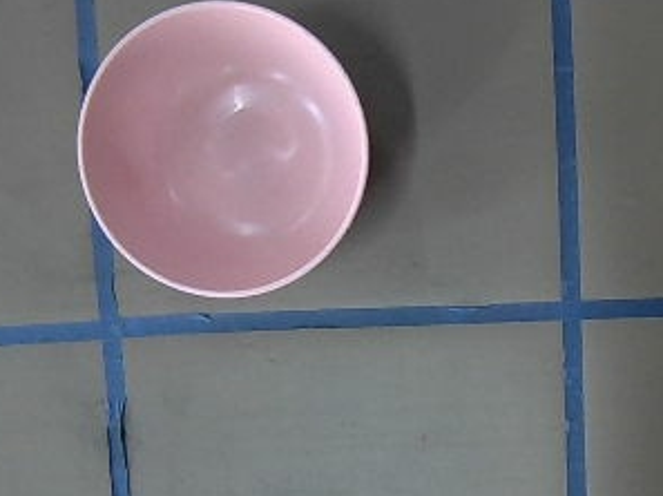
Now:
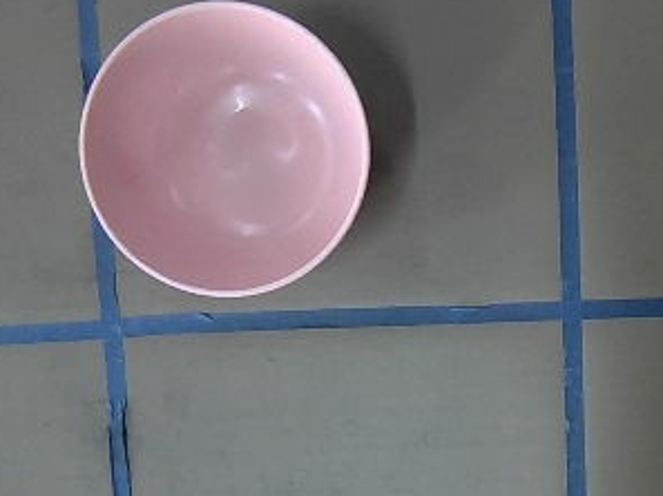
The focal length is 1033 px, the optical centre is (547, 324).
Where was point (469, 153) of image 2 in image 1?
[469, 152]
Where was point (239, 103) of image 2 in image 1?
[238, 103]
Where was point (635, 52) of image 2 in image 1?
[634, 51]
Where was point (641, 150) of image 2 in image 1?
[641, 150]
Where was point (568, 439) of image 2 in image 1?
[567, 439]
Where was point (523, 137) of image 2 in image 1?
[522, 137]
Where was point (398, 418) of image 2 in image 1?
[397, 419]
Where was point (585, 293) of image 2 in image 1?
[585, 293]
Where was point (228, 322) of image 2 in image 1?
[227, 323]
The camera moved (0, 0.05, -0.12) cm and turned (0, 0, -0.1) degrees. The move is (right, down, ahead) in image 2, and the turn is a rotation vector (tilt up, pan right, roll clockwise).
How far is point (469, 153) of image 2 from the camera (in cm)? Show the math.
Same point in image 1: (469, 152)
Lens distortion: small
With the camera's turn undone = (469, 152) rotated by (0, 0, 0.1) degrees = (469, 152)
Parallax in y = 152 - 153 = -1 px, too small to triangulate
Depth ≈ 52.6 cm
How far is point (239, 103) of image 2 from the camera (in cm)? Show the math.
Same point in image 1: (238, 103)
Lens distortion: small
With the camera's turn undone = (238, 103) rotated by (0, 0, 0.1) degrees = (238, 102)
Parallax in x = 238 - 239 = -1 px, too small to triangulate
Depth ≈ 51.9 cm
